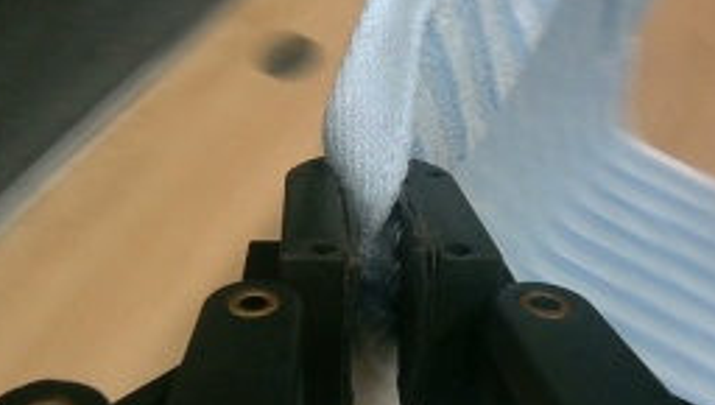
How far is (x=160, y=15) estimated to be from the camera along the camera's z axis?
5.275 ft

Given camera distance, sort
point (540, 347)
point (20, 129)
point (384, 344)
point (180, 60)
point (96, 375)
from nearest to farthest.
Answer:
point (540, 347) → point (384, 344) → point (96, 375) → point (180, 60) → point (20, 129)

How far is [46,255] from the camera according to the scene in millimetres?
422

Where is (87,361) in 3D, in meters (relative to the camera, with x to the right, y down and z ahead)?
(-0.174, 0.103, 0.378)

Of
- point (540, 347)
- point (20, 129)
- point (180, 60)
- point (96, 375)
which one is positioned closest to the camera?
point (540, 347)

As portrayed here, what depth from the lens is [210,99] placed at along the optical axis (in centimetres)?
47.9

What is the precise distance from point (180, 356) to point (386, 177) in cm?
31.7

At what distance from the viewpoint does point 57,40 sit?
5.286 feet

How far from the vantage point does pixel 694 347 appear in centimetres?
34.2

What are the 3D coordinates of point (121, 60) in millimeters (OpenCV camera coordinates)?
(-625, -377, 1548)

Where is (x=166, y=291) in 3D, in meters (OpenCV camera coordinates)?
(-0.128, 0.060, 0.397)

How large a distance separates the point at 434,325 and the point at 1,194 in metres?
1.567

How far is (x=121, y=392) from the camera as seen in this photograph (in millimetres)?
365

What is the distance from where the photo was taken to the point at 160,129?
1.539 ft

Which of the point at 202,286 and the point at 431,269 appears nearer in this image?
the point at 431,269

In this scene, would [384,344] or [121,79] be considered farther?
[121,79]

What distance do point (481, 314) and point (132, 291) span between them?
36.4 centimetres

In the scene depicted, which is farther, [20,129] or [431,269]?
[20,129]

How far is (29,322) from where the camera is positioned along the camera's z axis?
396 millimetres

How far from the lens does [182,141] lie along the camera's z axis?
0.461m

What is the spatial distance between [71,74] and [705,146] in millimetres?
1539

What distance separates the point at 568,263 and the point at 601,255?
0.067 ft
